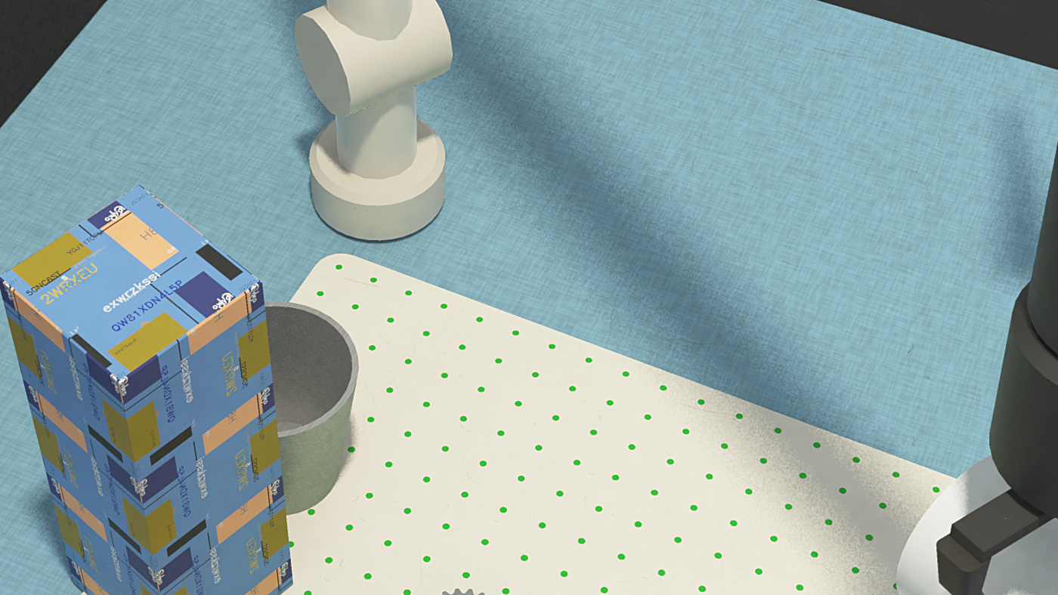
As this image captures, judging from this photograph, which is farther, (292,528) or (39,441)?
(292,528)

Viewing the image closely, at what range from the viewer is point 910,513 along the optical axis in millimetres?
1003

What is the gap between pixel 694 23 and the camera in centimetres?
123.2

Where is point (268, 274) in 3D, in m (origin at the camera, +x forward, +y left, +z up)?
(1.094, 0.137, 0.012)

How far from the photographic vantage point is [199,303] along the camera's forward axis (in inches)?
31.29

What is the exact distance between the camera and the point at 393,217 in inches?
43.10

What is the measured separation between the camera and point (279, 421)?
3.353 feet

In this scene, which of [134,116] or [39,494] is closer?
[39,494]

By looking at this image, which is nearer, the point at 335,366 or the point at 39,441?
the point at 39,441

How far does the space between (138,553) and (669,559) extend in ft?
0.841

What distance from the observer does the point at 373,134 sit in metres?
1.068

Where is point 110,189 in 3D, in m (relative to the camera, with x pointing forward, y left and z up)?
(1.130, 0.227, 0.058)

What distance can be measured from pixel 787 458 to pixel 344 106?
0.280 metres

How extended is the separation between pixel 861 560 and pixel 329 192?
0.336 metres

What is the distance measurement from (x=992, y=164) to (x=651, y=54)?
20.6cm

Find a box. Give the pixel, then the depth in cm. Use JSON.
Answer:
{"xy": [153, 405], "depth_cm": 79.4}

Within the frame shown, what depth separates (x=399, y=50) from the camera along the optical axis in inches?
40.42

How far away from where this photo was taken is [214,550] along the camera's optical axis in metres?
0.892
